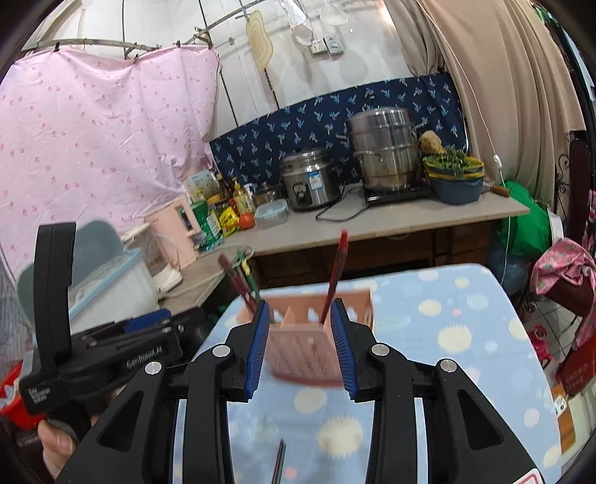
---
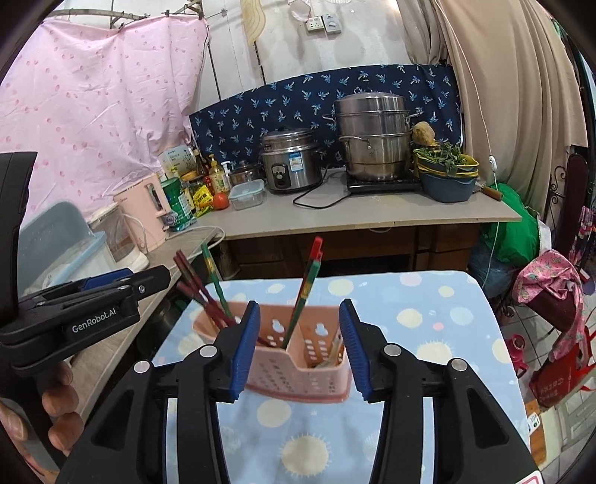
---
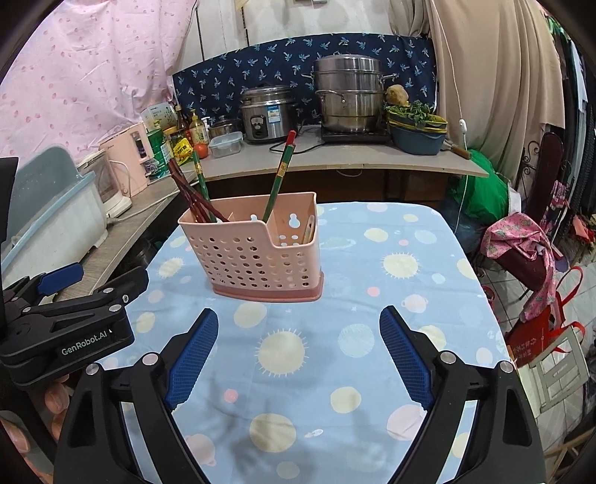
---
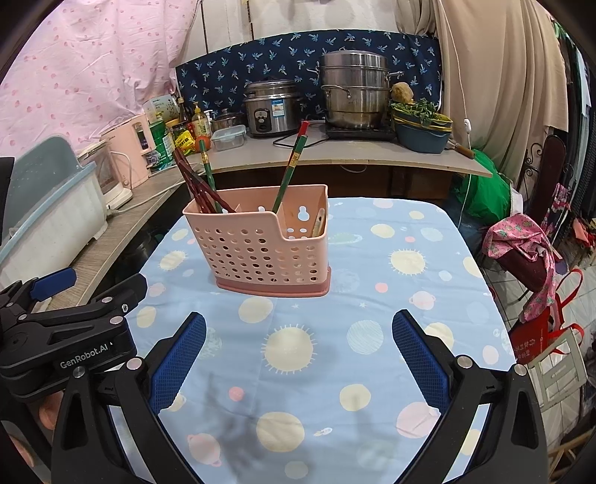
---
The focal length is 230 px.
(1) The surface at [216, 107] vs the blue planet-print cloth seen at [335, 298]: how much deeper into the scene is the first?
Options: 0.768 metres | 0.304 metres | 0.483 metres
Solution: 0.768 metres
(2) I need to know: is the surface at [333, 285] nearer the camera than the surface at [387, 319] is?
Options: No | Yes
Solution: No
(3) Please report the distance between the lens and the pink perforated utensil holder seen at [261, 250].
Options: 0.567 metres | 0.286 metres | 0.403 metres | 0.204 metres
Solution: 0.286 metres
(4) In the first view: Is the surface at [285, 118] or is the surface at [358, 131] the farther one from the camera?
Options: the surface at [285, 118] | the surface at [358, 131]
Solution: the surface at [285, 118]
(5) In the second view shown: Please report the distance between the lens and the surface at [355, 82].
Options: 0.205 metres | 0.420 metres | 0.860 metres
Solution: 0.860 metres
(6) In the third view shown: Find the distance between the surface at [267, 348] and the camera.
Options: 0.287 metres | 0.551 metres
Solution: 0.287 metres
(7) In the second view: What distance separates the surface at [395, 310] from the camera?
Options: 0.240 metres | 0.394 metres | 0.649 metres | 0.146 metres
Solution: 0.394 metres
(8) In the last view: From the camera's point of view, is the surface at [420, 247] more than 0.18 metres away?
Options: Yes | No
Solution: Yes
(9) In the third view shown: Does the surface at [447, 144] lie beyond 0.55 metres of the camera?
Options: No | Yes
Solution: Yes
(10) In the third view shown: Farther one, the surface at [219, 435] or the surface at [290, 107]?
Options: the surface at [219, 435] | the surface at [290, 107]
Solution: the surface at [290, 107]
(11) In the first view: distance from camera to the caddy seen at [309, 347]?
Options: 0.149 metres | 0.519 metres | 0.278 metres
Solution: 0.278 metres
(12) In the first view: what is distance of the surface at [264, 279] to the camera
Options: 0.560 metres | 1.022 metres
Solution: 1.022 metres
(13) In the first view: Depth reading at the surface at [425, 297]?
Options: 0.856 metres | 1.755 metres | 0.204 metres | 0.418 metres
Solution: 0.418 metres
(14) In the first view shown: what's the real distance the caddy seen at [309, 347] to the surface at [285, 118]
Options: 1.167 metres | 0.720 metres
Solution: 1.167 metres
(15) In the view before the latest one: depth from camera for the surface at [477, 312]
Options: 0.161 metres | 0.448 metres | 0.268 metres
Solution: 0.268 metres
